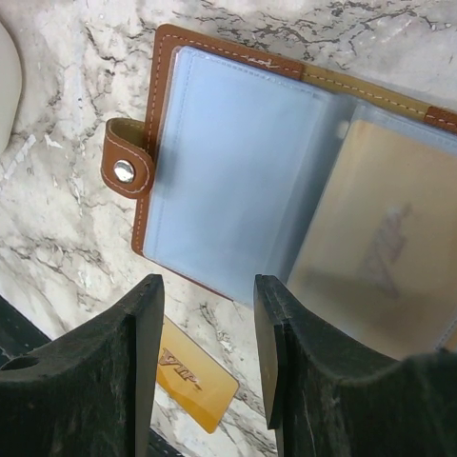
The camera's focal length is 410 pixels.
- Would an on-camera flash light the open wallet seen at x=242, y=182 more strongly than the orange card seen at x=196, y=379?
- Yes.
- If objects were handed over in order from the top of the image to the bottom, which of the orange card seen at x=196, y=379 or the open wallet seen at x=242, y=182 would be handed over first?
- The open wallet.
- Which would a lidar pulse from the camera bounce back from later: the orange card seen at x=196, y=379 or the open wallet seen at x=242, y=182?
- The orange card.
